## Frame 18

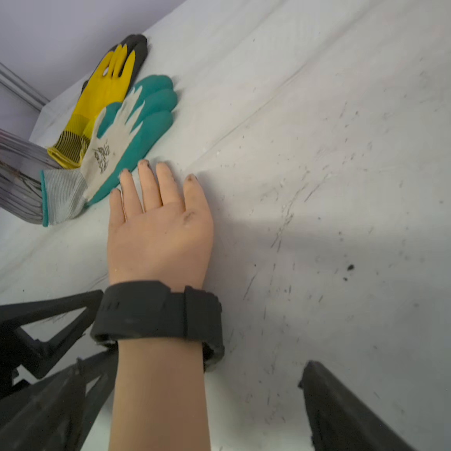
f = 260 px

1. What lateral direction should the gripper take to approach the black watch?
Left.
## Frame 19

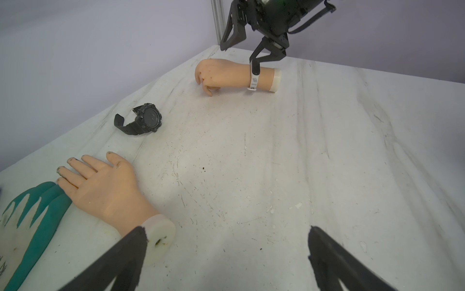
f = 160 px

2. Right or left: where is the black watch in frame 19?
Left.
